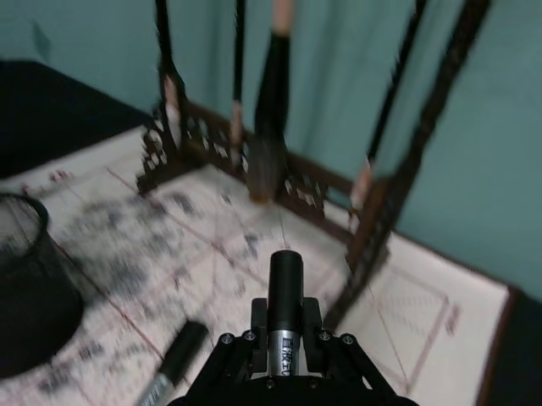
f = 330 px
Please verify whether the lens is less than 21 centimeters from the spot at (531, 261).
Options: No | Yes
No
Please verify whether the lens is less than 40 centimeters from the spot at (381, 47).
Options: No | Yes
Yes
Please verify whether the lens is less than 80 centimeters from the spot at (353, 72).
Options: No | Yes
Yes
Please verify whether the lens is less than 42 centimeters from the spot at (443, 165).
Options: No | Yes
Yes
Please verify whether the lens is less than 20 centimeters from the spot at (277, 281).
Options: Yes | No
Yes
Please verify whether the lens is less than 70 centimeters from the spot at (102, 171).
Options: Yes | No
Yes
